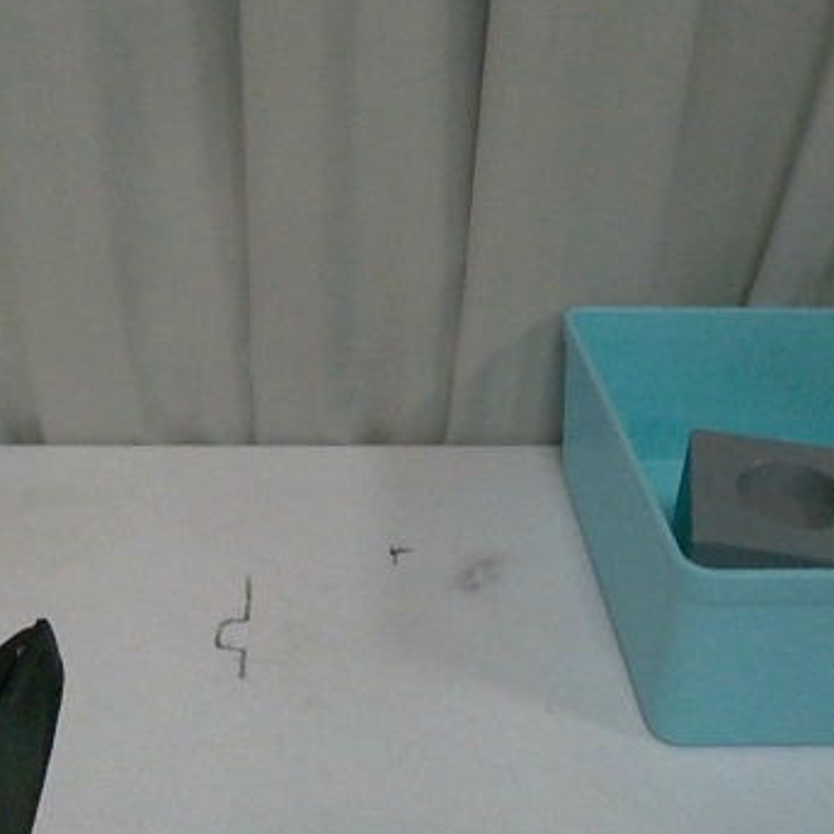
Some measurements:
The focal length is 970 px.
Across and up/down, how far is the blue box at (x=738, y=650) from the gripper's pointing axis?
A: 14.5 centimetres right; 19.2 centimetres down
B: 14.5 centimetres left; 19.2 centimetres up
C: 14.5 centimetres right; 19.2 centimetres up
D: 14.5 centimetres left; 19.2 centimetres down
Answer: A
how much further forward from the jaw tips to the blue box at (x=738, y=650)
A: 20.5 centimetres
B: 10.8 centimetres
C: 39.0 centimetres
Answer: A
